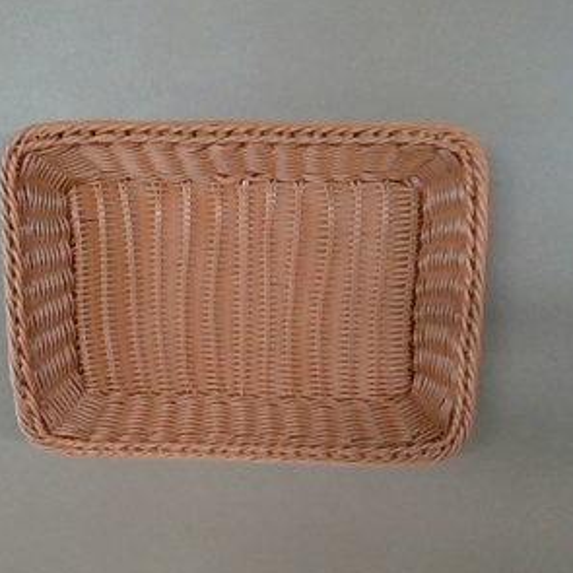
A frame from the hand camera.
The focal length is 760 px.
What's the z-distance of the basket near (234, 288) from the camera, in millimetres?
roughly 605 millimetres
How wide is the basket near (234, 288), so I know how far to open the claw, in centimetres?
roughly 24.2 centimetres
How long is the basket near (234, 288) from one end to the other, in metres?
roughly 0.345 metres
